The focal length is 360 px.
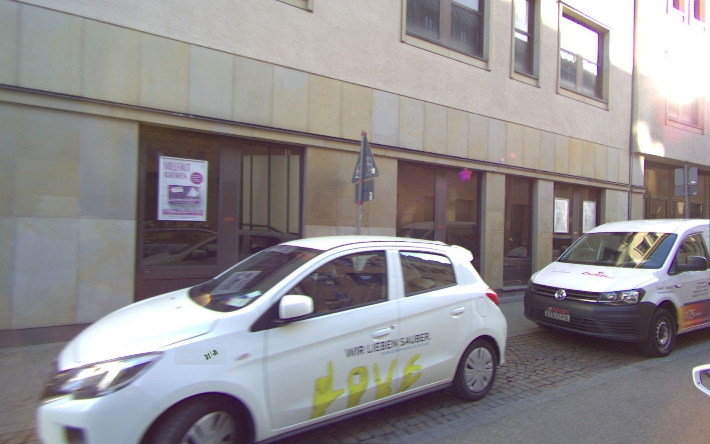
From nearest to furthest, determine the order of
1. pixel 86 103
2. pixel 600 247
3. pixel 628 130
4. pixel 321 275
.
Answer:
pixel 321 275, pixel 86 103, pixel 600 247, pixel 628 130

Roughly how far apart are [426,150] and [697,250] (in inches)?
179

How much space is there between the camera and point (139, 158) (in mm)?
5119

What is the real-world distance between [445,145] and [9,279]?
279 inches

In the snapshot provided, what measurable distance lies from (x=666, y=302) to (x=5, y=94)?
861 centimetres

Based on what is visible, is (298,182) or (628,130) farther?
(628,130)

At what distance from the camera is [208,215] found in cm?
544

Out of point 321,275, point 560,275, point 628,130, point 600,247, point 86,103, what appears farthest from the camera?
point 628,130

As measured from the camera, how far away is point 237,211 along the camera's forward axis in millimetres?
5583

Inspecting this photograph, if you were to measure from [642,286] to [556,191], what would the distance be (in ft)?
18.1

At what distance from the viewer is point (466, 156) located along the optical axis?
7.85 m

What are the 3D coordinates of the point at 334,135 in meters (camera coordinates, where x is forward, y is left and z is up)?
(6.33, 0.41, 1.48)

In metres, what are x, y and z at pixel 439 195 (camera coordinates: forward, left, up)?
(7.57, -1.69, 0.58)

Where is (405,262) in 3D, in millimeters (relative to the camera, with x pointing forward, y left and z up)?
(4578, -604, -453)

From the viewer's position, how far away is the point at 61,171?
4501 mm

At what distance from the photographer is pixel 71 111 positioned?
4532 millimetres

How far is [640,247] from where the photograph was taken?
749cm

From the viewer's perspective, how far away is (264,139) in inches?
231

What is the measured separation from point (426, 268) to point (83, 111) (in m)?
4.70

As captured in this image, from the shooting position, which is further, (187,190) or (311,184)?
(311,184)

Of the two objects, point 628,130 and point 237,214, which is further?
point 628,130

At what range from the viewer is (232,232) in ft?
18.4

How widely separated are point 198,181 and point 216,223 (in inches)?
25.6
